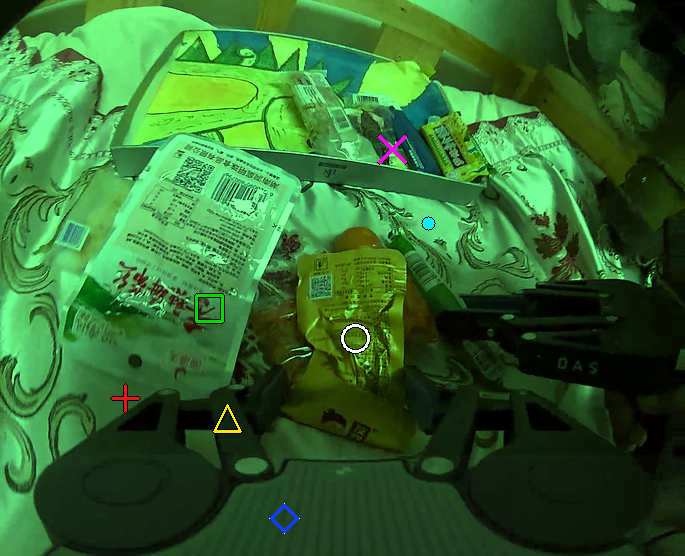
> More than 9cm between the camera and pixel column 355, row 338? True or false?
true
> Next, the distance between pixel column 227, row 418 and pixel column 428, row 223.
25.0cm
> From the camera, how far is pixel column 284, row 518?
4.2cm
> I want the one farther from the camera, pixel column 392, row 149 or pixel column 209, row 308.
pixel column 392, row 149
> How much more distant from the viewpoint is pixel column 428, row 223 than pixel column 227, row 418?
19.9cm
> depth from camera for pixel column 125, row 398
12.0cm
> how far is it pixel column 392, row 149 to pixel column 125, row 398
31.9cm
